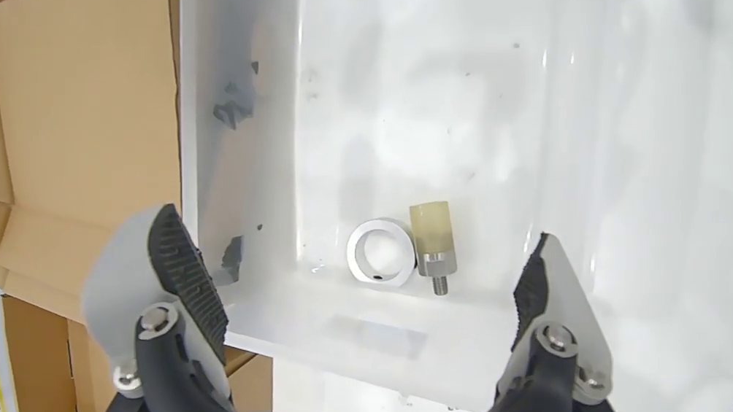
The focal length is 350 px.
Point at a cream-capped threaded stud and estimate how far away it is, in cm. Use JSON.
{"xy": [432, 248], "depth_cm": 21.9}
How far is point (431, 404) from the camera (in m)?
0.25
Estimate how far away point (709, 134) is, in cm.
17.6
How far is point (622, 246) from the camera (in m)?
0.20
